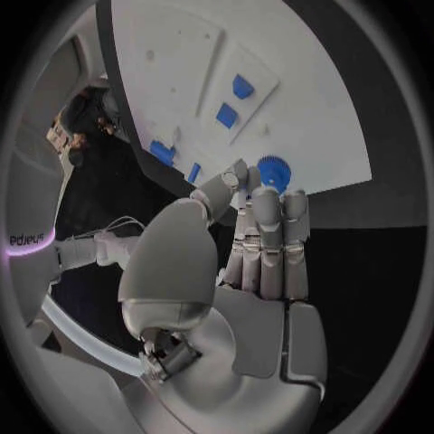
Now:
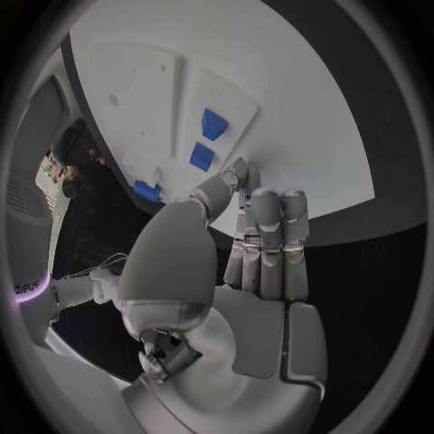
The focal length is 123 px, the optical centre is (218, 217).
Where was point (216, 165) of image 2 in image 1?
[238, 125]
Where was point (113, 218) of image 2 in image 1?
[118, 187]
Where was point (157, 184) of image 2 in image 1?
[173, 147]
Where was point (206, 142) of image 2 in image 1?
[233, 103]
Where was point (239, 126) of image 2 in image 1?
[261, 93]
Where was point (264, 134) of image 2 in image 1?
[281, 104]
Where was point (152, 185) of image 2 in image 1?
[168, 146]
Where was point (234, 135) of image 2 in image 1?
[257, 100]
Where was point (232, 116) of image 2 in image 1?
[258, 84]
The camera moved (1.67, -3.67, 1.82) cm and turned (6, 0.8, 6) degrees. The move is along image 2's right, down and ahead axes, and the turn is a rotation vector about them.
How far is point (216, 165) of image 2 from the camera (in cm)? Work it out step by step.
Match in image 1: (238, 125)
Lens distortion: too large to triangulate
Depth by eye: about 14.3 cm
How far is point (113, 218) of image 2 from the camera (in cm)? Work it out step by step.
Match in image 1: (118, 187)
Lens distortion: too large to triangulate
Depth by eye: about 96.2 cm
